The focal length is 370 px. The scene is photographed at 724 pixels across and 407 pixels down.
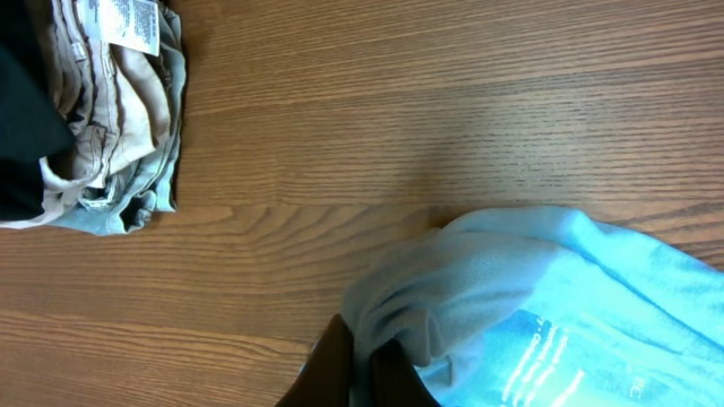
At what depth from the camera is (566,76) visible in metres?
0.26

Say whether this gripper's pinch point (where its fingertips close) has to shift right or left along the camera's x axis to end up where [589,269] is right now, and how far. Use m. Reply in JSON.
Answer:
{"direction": "right", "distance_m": 0.150}

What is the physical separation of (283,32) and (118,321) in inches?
13.46

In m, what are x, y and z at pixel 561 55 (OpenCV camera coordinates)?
(0.142, -0.106, 0.260)

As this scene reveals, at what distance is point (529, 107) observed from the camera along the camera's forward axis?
0.879 feet

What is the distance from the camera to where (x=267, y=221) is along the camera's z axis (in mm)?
331

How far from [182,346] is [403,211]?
0.863 feet

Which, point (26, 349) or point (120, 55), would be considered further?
point (26, 349)

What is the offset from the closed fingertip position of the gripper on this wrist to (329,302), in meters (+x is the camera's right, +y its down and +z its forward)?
(-0.028, 0.052, 0.224)

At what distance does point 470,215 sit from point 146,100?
27.7 cm

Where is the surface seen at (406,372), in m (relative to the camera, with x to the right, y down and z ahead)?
(0.008, 0.030, 0.065)

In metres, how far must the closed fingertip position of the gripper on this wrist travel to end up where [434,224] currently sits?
0.21

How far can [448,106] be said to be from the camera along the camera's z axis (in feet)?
0.93

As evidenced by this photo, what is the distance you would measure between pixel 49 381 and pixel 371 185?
0.45 metres

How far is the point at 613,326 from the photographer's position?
24.0 cm

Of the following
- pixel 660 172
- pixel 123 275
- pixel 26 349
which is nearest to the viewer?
pixel 660 172

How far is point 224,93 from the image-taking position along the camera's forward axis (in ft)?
1.10

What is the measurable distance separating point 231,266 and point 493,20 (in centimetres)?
30.3

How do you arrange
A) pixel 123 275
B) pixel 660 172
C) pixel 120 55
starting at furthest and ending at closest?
1. pixel 123 275
2. pixel 120 55
3. pixel 660 172

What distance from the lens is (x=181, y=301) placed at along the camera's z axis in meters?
0.36

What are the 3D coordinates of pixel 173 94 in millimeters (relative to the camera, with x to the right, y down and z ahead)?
(-173, -100, 334)

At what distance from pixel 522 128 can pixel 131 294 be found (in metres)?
0.40

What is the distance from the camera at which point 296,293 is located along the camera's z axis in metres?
0.33

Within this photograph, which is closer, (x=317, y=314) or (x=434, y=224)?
(x=434, y=224)

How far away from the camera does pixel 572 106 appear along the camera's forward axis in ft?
0.85

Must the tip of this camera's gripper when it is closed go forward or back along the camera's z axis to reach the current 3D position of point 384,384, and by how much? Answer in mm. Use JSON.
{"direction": "back", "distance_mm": 34}

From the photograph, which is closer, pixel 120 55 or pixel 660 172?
pixel 660 172
